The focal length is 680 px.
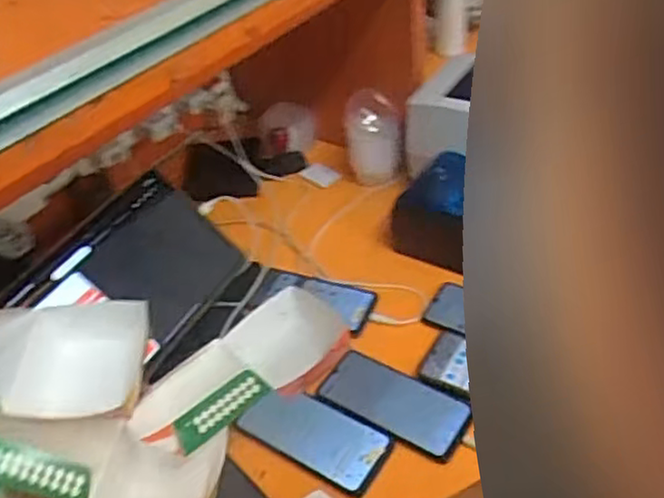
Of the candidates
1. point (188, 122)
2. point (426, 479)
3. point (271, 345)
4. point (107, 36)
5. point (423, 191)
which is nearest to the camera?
point (107, 36)

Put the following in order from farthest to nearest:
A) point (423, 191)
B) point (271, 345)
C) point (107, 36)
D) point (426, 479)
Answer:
1. point (423, 191)
2. point (271, 345)
3. point (426, 479)
4. point (107, 36)

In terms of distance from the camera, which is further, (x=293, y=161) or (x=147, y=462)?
(x=293, y=161)

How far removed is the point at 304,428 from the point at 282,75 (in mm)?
647

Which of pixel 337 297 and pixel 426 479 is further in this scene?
pixel 337 297

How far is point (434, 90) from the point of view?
3.051 feet

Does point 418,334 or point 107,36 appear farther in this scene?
point 418,334

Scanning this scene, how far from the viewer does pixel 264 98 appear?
1191mm

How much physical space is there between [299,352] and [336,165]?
0.417 m

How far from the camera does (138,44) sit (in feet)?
1.804

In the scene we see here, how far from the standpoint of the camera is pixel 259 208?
1.054 meters

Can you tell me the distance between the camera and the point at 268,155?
3.677 ft

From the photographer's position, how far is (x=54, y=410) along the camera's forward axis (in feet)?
2.159

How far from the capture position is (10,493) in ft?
1.967

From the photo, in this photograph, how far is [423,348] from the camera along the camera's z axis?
797mm

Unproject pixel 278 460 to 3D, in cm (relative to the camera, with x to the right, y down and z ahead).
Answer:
(-5.5, 21.6, 70.7)

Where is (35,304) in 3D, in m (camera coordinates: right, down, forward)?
(-0.307, 0.057, 0.718)

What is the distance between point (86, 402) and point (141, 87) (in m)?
0.313

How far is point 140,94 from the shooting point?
1.757ft

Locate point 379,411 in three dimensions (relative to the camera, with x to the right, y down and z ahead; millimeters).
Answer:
(51, 173, 732)

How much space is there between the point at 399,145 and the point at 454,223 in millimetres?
189
